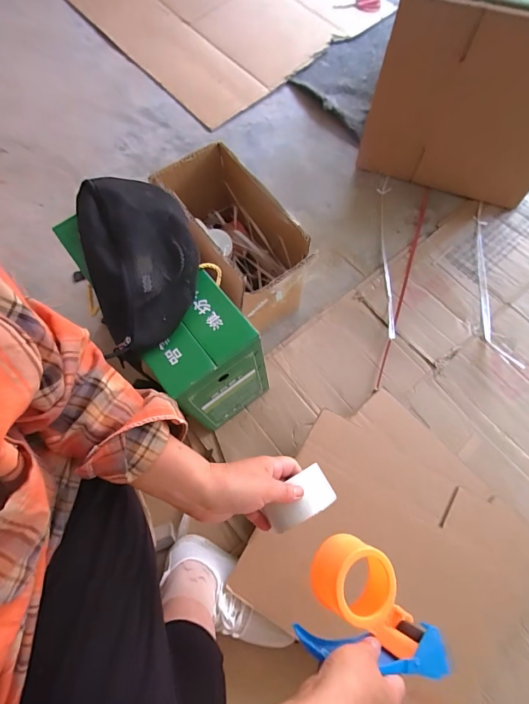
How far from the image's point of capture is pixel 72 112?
1010 mm

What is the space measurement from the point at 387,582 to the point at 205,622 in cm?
24.3

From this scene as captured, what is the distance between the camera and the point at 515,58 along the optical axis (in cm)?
72.0

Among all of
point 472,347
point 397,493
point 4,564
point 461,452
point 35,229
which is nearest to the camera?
point 4,564

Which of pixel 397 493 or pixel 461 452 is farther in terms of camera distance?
pixel 461 452

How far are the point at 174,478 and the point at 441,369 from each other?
599mm

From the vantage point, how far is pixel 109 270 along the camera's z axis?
0.46 meters

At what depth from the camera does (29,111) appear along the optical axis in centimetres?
103.8

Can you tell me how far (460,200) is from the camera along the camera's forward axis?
0.93 meters

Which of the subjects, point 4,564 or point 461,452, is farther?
point 461,452

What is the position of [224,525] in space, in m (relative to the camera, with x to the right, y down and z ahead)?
(-0.074, 0.318, 0.673)

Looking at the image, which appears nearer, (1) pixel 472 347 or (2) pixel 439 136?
(1) pixel 472 347

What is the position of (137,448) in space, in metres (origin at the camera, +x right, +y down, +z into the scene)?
(-0.116, 0.089, 0.338)

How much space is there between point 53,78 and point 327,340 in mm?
1142

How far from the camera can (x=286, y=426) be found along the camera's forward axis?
2.329ft

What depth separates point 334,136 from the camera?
39.95 inches

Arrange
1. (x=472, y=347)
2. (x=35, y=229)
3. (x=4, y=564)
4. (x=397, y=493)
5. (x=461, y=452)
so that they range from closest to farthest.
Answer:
(x=4, y=564) → (x=397, y=493) → (x=461, y=452) → (x=472, y=347) → (x=35, y=229)

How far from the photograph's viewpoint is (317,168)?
0.99m

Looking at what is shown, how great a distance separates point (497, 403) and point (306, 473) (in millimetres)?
523

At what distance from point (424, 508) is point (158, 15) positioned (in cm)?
146.8

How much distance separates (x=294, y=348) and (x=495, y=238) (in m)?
0.57

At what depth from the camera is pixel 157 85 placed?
3.490 feet

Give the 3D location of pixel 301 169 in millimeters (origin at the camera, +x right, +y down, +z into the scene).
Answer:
(101, -493, 994)
